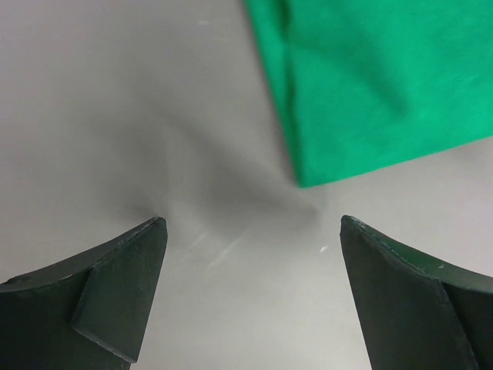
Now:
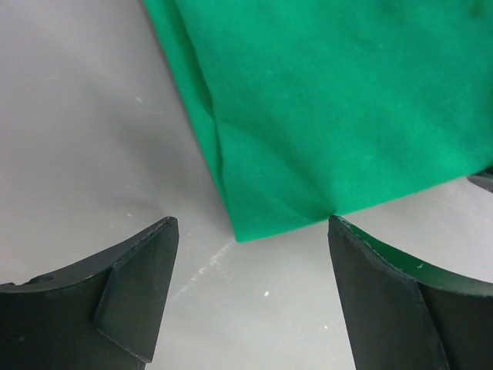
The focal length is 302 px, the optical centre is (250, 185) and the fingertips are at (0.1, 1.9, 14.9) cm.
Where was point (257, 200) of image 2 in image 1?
[334, 135]
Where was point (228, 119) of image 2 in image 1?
[306, 42]
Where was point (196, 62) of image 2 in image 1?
out of view
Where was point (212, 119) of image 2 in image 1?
[286, 43]
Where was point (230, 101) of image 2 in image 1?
[315, 16]
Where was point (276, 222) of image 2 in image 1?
[350, 162]
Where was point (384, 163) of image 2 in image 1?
[484, 88]
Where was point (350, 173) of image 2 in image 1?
[443, 99]
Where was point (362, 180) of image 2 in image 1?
[454, 109]
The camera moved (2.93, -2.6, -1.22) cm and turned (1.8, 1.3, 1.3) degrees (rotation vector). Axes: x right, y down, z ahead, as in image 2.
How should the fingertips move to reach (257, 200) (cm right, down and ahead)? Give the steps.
Same point in image 1: (334, 135)
Lens distortion: small
With the camera's turn undone = (334, 135) rotated by (-1.8, -1.3, -1.3) degrees = (325, 143)
Disparity in x = 325 - 257 = 68 px
Pixels from centre = 325 - 250 = 75 px
Depth = (focal length · move right - pixels from centre · move ahead) / disparity = (302 · 2.93 - 75 · (-1.22)) / 68 = (884.86 - (-91.5)) / 68 = 976.36 / 68 = 14.4 cm
Right of the camera = (x - centre x) · depth / focal length = (257 - 250) · 14.4 / 302 = 0.3 cm
Down from the camera = (y - centre y) · depth / focal length = (200 - 185) · 14.4 / 302 = 0.7 cm
Offset = (right, down, depth) - fingertips = (0.3, 0.7, 14.4) - (0.1, 1.9, 14.9) = (0.2, -1.2, -0.5) cm
Is that point where the fingertips would close? maybe
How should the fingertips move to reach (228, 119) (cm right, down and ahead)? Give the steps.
Same point in image 1: (306, 42)
Lens distortion: small
With the camera's turn undone = (306, 42) rotated by (-1.8, -1.3, -1.3) degrees = (295, 53)
Disparity in x = 295 - 228 = 67 px
Pixels from centre = 295 - 250 = 45 px
Depth = (focal length · move right - pixels from centre · move ahead) / disparity = (302 · 2.93 - 45 · (-1.22)) / 67 = (884.86 - (-54.9)) / 67 = 939.76 / 67 = 14.0 cm
Right of the camera = (x - centre x) · depth / focal length = (228 - 250) · 14.0 / 302 = -1.0 cm
Down from the camera = (y - centre y) · depth / focal length = (119 - 185) · 14.0 / 302 = -3.1 cm
Offset = (right, down, depth) - fingertips = (-1.0, -3.1, 14.0) - (0.1, 1.9, 14.9) = (-1.1, -5.0, -0.9) cm
Is that point where the fingertips would close? no
